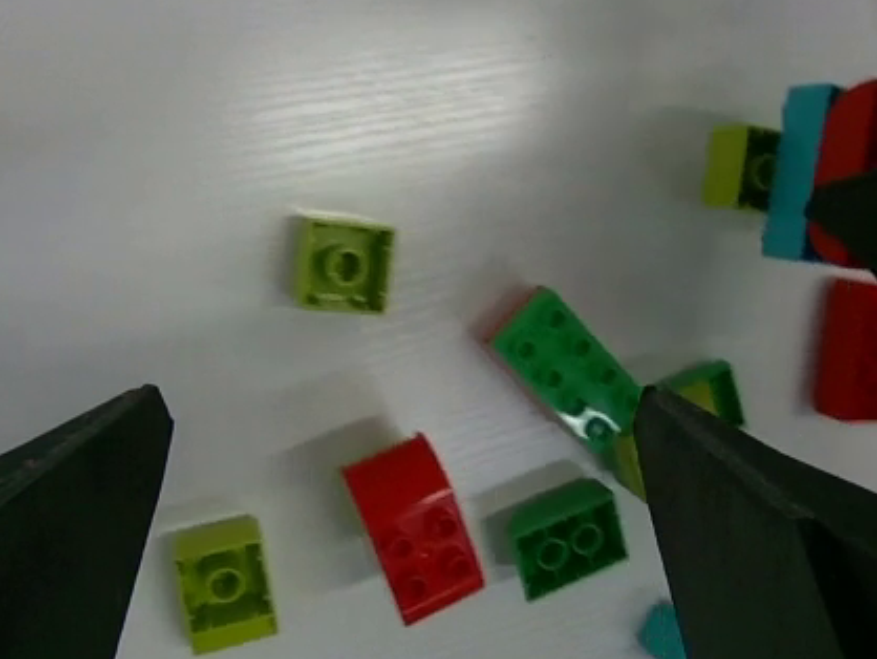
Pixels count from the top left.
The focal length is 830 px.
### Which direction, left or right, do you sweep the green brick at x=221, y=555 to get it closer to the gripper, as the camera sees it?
right

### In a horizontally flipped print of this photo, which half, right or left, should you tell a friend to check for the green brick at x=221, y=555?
right

